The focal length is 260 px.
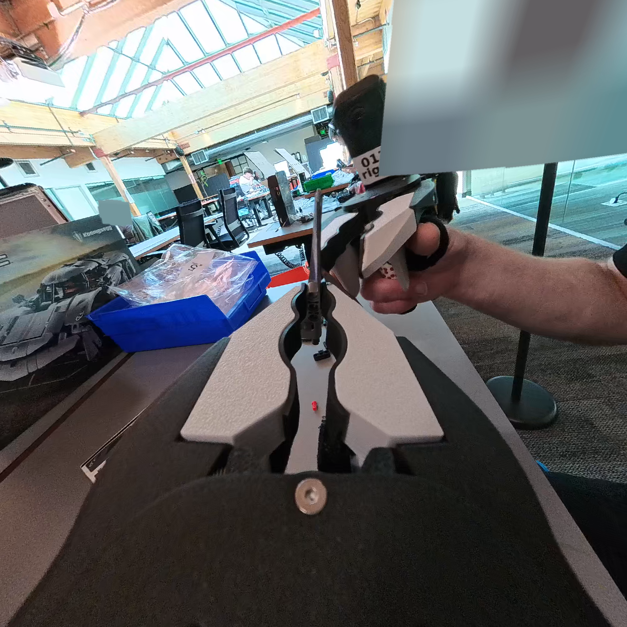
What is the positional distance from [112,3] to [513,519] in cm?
502.7

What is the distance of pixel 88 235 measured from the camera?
0.524 m

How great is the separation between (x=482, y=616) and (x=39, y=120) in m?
7.842

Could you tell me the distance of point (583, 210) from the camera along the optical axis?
235.9 cm

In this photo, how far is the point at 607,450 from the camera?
818 mm

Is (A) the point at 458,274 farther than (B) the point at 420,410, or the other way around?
(A) the point at 458,274

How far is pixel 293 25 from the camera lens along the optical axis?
4.635 metres

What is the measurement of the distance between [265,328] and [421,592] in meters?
0.078

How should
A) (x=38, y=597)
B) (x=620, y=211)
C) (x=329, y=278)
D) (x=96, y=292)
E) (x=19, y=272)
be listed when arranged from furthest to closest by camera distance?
(x=620, y=211) → (x=96, y=292) → (x=19, y=272) → (x=329, y=278) → (x=38, y=597)

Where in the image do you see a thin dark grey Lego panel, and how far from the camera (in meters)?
(315, 244), 0.126 meters

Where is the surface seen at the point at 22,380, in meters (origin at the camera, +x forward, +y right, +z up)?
(0.412, -0.455, -0.104)

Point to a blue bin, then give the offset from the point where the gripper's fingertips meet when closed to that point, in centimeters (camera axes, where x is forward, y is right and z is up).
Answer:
[176, 315], offset (30.1, -23.6, -1.9)

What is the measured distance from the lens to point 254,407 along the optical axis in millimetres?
70

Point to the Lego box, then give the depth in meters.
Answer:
(51, 288), 0.458 meters

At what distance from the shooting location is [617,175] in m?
2.799

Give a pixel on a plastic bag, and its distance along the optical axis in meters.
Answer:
[197, 271], 0.551 meters

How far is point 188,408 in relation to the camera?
0.070 m

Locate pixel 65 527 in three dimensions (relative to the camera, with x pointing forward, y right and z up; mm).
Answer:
(252, -237, -205)

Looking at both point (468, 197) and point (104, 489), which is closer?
point (104, 489)

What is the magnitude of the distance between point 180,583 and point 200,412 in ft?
0.111

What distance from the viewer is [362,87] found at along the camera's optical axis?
0.204 metres
